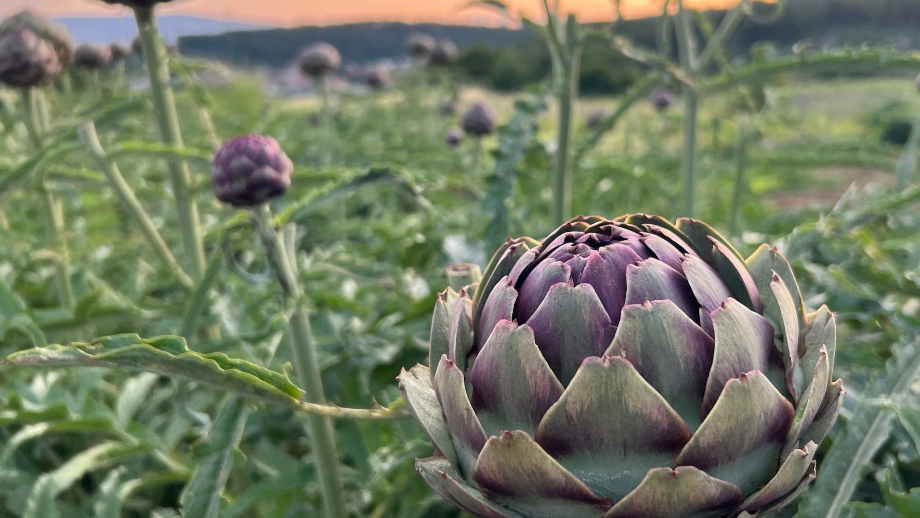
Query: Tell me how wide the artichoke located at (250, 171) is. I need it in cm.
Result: about 6.0cm
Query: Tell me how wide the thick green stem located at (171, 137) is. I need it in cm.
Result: about 1.9cm
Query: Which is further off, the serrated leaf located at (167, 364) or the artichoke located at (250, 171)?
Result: the artichoke
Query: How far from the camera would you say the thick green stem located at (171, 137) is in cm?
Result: about 92.1cm
